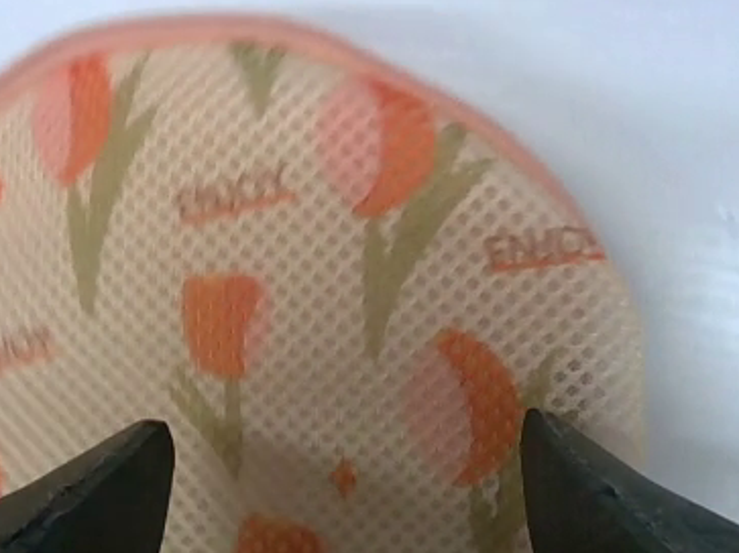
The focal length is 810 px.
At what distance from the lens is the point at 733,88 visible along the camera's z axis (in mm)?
173

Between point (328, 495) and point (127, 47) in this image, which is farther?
point (127, 47)

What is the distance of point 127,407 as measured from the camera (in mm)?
170

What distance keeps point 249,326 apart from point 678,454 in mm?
96

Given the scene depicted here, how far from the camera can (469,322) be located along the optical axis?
0.150 m

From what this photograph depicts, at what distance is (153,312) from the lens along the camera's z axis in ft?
0.555

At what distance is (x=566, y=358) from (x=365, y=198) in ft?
0.160

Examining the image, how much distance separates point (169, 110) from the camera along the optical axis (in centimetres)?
17.1

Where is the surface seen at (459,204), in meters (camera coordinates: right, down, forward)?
(0.017, -0.013, 0.152)

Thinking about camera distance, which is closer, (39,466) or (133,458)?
(133,458)

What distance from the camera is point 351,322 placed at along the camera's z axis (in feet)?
0.513

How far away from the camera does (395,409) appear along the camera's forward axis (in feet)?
0.503

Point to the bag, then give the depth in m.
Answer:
(290, 305), 0.160 m

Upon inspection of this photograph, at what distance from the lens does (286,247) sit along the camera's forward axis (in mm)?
161

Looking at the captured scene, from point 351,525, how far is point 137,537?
45 mm

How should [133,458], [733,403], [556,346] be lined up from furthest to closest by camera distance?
1. [733,403]
2. [556,346]
3. [133,458]

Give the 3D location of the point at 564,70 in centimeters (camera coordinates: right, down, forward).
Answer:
(4.4, -4.6, 18.3)

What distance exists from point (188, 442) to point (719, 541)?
0.361 ft
